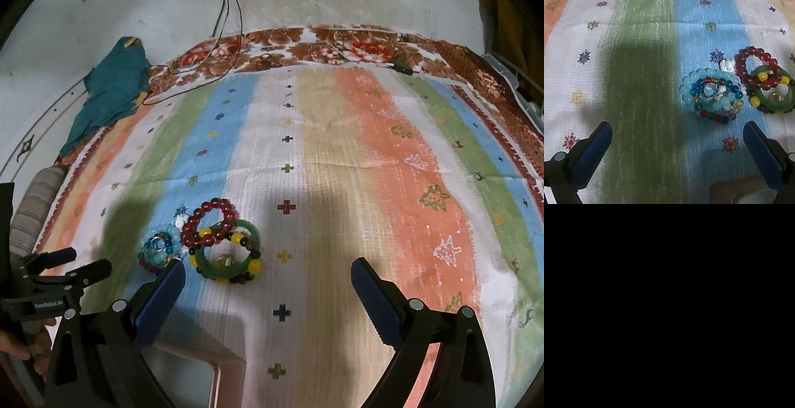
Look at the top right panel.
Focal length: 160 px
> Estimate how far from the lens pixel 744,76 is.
Estimated at 0.193 metres.
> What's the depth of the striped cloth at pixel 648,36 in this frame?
Depth: 0.216 metres.
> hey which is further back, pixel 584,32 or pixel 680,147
Pixel 584,32 lies farther out.
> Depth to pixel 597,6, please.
Depth: 0.231 metres.
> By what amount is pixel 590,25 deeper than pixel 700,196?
Close to 0.063 metres.
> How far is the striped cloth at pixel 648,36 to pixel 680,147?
approx 0.155 metres
